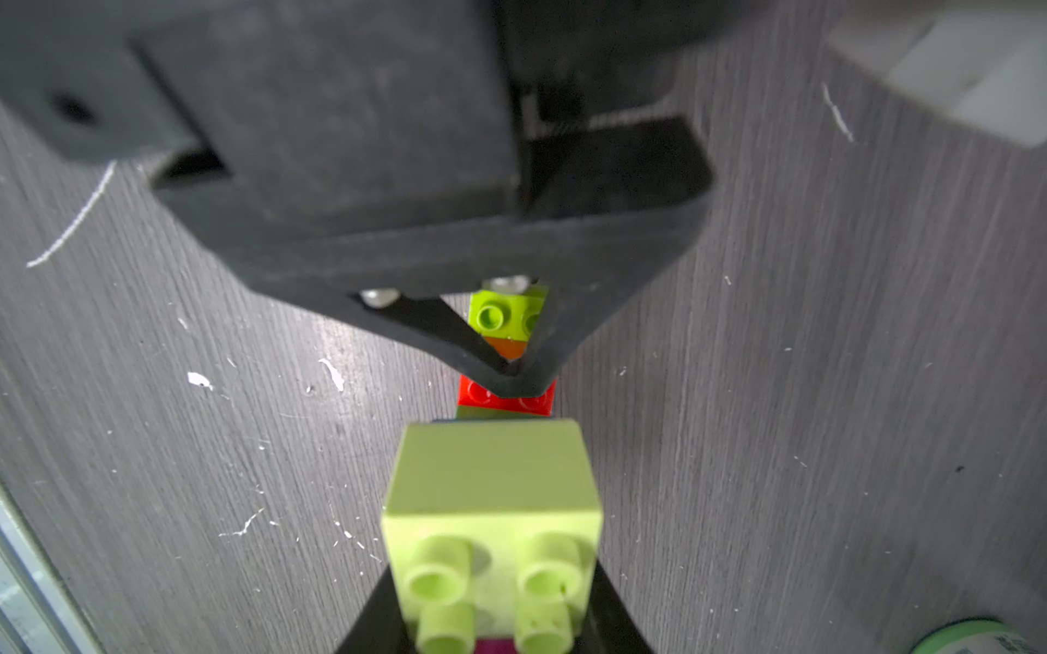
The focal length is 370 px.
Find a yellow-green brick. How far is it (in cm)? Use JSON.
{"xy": [492, 519], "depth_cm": 5.3}
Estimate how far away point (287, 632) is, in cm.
21.8
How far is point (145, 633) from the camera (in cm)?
21.9
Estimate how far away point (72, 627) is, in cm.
21.6
